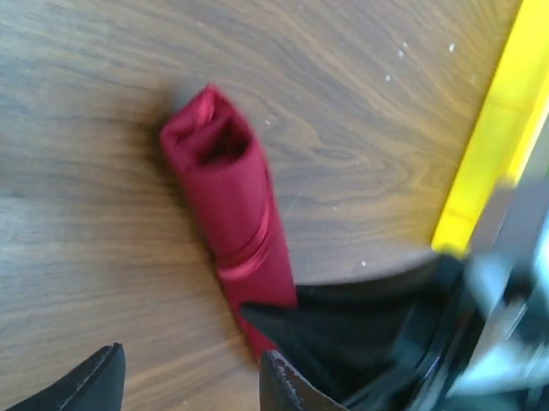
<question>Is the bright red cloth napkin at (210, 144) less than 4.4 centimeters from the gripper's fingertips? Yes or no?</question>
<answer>No.</answer>
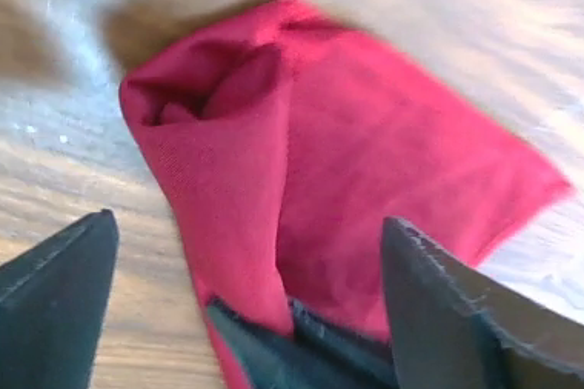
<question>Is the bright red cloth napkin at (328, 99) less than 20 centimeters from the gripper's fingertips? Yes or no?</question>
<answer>Yes.</answer>
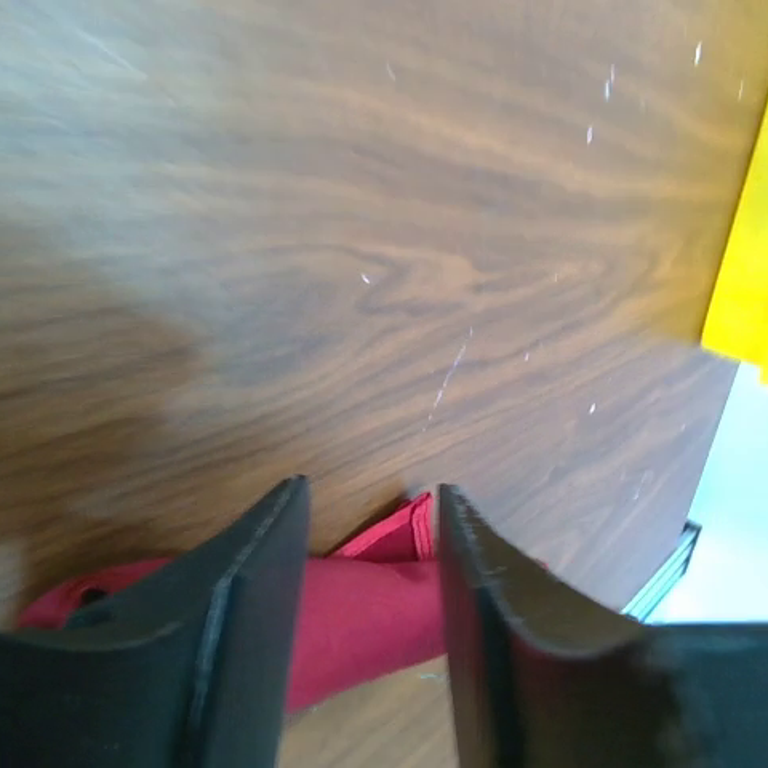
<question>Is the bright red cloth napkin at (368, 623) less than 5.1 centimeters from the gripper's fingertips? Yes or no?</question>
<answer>No.</answer>
